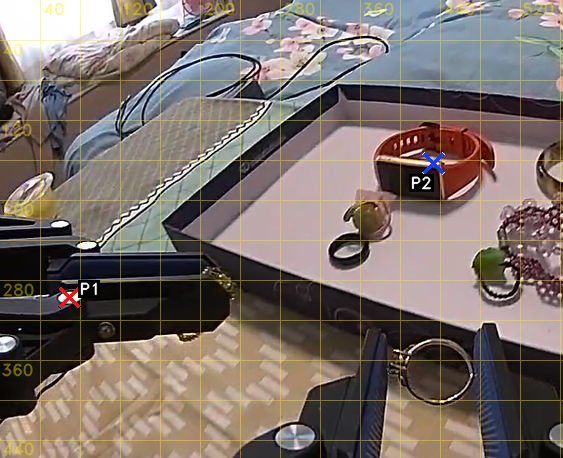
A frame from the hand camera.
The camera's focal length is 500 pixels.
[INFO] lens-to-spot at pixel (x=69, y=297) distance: 13.7 cm.
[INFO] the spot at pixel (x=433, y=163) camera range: 26.8 cm.
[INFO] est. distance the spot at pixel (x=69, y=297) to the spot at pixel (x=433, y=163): 20.5 cm.
